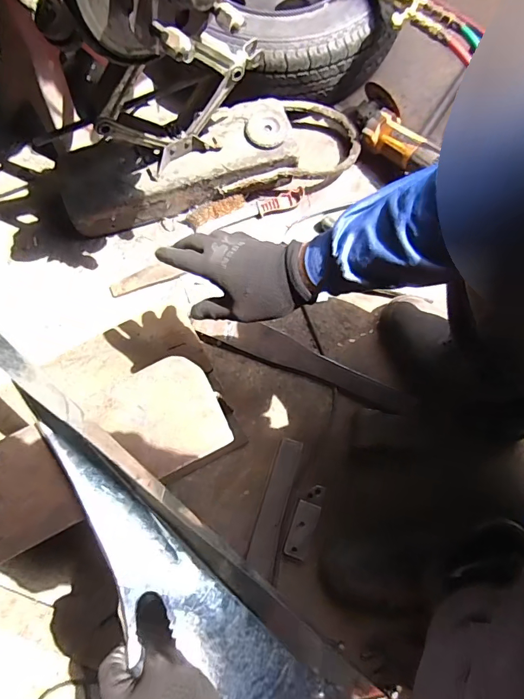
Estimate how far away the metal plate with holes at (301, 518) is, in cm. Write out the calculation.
Edges: (318, 485), (292, 560)
Physical span ≈ 12.6 cm
Span in pixels = sqrt((318 - 292)^2 + (560 - 485)^2) = 79 px
Focal length ≈ 420 px
Depth = focal length * physical span / span in pixels = 420 * 12.6 / 79 = 67.0 cm
